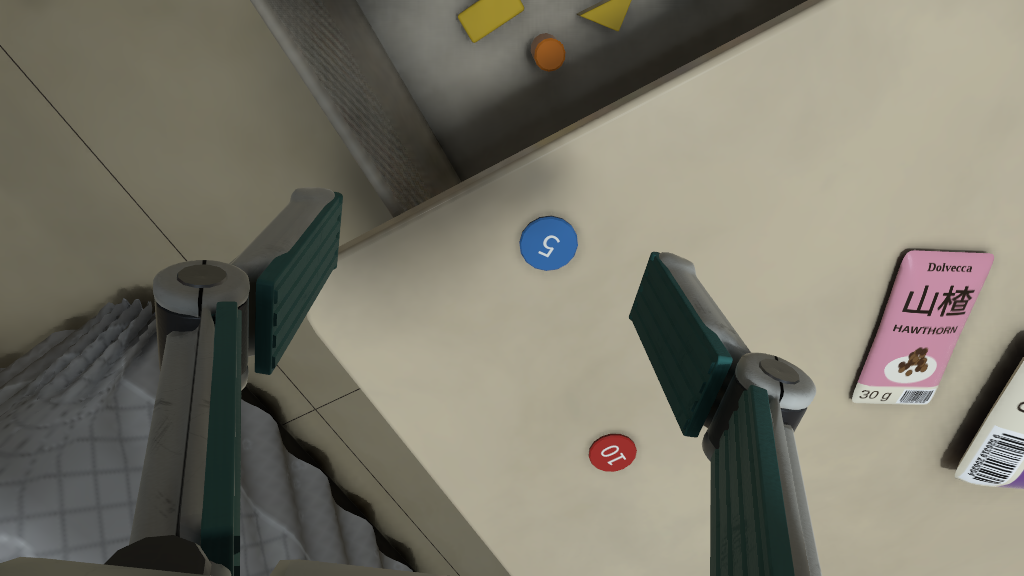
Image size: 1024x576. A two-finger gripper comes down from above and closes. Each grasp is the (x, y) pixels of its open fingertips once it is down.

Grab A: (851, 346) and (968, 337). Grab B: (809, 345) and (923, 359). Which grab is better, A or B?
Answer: A

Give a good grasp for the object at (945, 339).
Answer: [[858, 332], [969, 333]]

